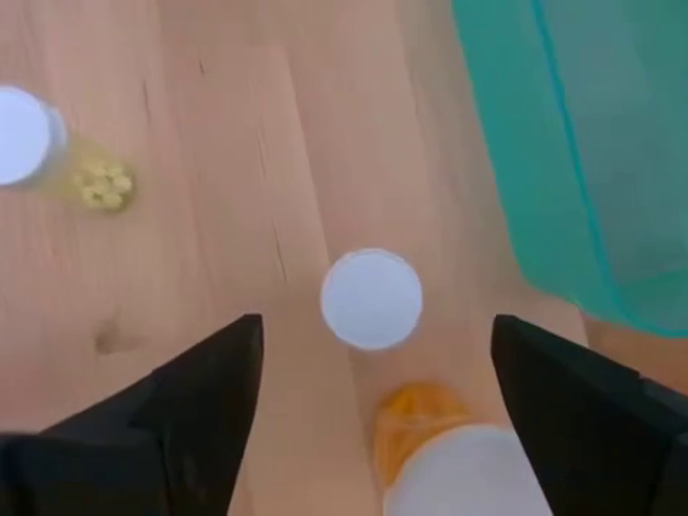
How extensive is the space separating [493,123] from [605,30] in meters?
0.07

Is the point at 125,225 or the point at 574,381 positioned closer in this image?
the point at 574,381

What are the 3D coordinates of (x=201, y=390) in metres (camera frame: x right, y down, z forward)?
(-0.022, 0.021, 0.072)

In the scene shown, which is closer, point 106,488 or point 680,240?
point 106,488

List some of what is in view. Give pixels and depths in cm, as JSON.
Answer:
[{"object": "wider-capped orange bottle", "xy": [452, 457], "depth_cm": 10.8}, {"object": "white-capped bottle", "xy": [370, 298], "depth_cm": 11.8}]

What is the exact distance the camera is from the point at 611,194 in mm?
186

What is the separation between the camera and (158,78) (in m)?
0.18

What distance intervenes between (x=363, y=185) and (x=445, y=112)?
0.04 meters

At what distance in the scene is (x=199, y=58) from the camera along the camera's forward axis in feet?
0.59

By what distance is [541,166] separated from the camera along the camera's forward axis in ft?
0.50

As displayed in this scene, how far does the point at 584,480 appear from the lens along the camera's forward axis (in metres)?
0.07

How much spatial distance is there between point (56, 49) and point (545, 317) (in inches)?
8.51

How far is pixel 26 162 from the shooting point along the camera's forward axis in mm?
113

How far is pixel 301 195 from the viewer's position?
0.18 metres

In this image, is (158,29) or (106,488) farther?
(158,29)

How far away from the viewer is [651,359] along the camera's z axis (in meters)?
0.18

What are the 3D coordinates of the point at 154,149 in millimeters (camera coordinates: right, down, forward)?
(-73, -41, 176)

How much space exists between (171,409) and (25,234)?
0.15 m
